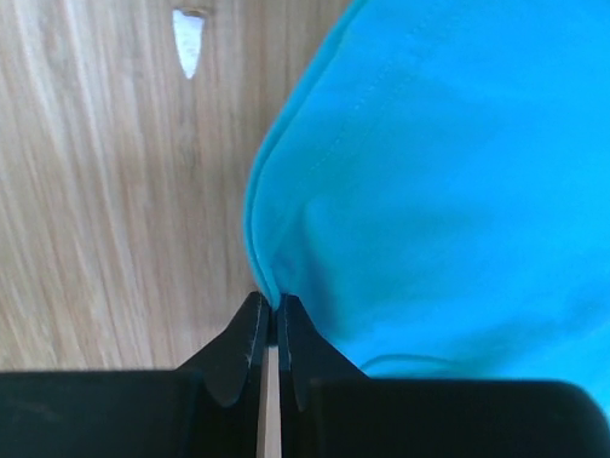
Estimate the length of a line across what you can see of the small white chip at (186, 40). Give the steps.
Real size ≈ 1.4 cm
Edge pixels: (184, 72), (190, 9)
Apparent size = √((190 - 184)² + (72 - 9)²) = 63 px
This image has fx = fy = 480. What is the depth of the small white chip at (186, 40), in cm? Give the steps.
Distance = focal length · real size / apparent size = 480 · 1.4 / 63 = 10.7 cm
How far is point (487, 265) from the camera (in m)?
0.151
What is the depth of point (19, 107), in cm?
11.7
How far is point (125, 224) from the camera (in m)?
0.137
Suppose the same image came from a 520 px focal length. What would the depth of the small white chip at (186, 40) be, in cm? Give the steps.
Distance = focal length · real size / apparent size = 520 · 1.4 / 63 = 11.6 cm
